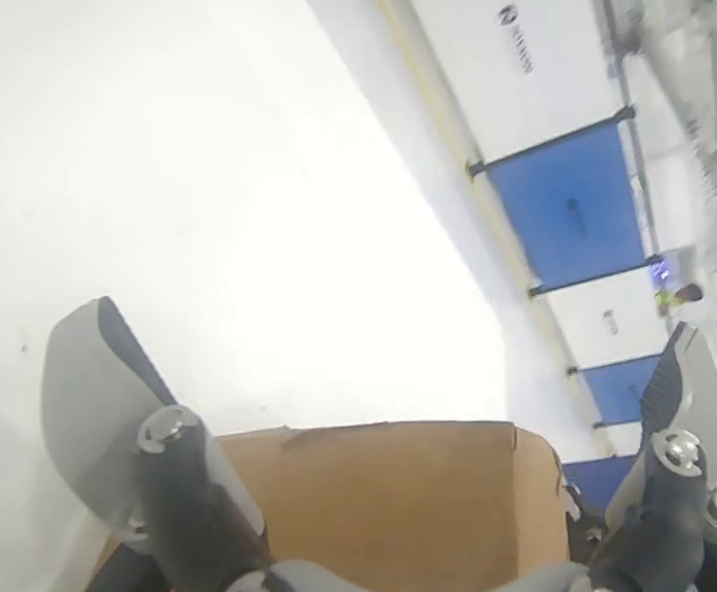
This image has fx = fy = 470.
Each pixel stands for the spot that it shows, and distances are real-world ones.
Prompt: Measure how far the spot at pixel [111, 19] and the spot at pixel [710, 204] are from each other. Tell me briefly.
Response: My estimate is 22.1 ft.

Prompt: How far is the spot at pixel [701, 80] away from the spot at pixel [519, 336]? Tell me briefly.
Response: About 13.4 ft.

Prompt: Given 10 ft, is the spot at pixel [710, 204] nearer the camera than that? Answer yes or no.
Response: No

